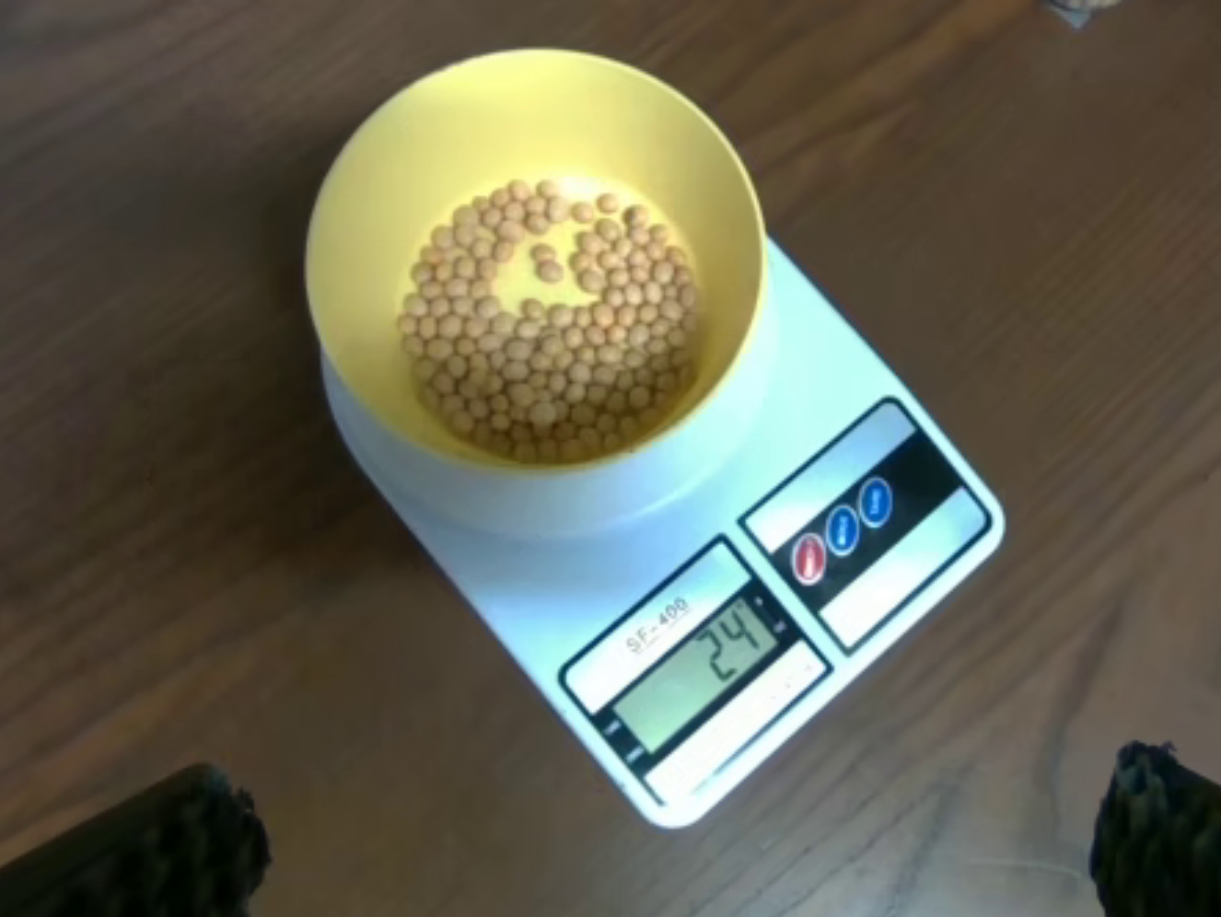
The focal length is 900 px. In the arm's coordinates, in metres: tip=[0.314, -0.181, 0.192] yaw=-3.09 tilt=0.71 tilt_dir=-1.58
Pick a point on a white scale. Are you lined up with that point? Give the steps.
White scale: at (899, 526)
Where the gripper would land, going straight down: (643, 759)
Error right in the picture ≈ 0.081 m
Error up in the picture ≈ 0.073 m
Picture right, in the arm's axes = (cos(yaw), sin(yaw)) = (cos(-3.09), sin(-3.09)) = (-0.999, -0.052)
Picture up, in the arm's axes = (-sin(yaw), cos(yaw)) = (0.052, -0.999)
Move = error right × picture right + error up × picture up = 0.081 × (-0.999, -0.052) + 0.073 × (0.052, -0.999) = (-0.077, -0.077) m
New position = tip + move = (0.314, -0.181) + (-0.077, -0.077) = (0.237, -0.258) m
Distance to move = √((-0.077)² + (-0.077)²) = 0.109 m
Lined up (within 0.02 m)? 0.109 ≥ 0.02, so no
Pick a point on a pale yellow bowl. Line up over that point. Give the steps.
Pale yellow bowl: at (537, 263)
Where the gripper would land, going straight down: (643, 759)
Error right in the picture ≈ -0.037 m
Error up in the picture ≈ 0.146 m
Picture right, in the arm's axes = (cos(yaw), sin(yaw)) = (cos(-3.09), sin(-3.09)) = (-0.999, -0.052)
Picture up, in the arm's axes = (-sin(yaw), cos(yaw)) = (0.052, -0.999)
Move = error right × picture right + error up × picture up = -0.037 × (-0.999, -0.052) + 0.146 × (0.052, -0.999) = (0.045, -0.144) m
New position = tip + move = (0.314, -0.181) + (0.045, -0.144) = (0.359, -0.325) m
Distance to move = √(0.045² + (-0.144)²) = 0.151 m
Lined up before moving (within 0.02 m)? 0.151 ≥ 0.02, so no
